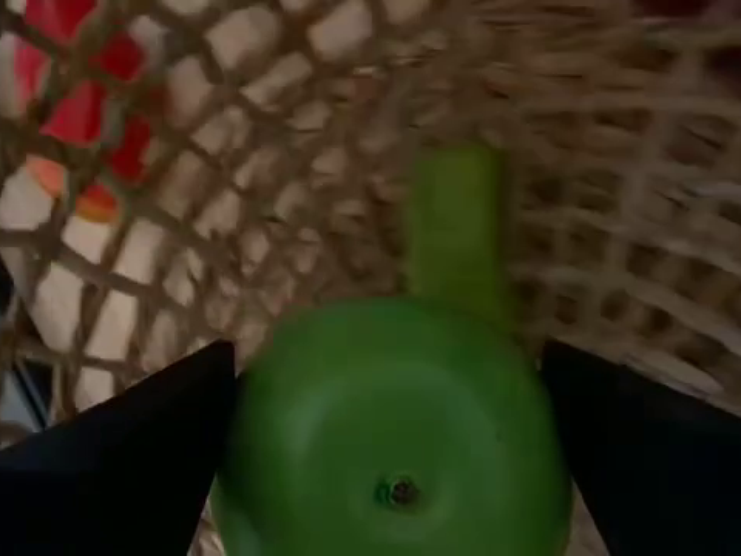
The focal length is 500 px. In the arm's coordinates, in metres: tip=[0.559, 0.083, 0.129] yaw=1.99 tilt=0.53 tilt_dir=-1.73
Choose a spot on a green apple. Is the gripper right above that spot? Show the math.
Green apple: pixel (394, 427)
Spot straight below the gripper: (397, 370)
Error right in the image ≈ 0.010 m
Error up in the image ≈ -0.003 m
Image right, in the arm's axes = (cos(yaw), sin(yaw)) = (cos(1.99), sin(1.99)) = (-0.407, 0.913)
Image up, in the arm's axes = (-sin(yaw), cos(yaw)) = (-0.913, -0.407)
Move = error right × image right + error up × image up = 0.010 × (-0.407, 0.913) + (-0.003) × (-0.913, -0.407) = (-0.001, 0.010) m
Target = tip + move = (0.559, 0.083) + (-0.001, 0.010) = (0.558, 0.093) m
Length of the move = √((-0.001)² + 0.010²) = 0.010 m
Lined up (within 0.02 m)? 0.010 < 0.02, so yes
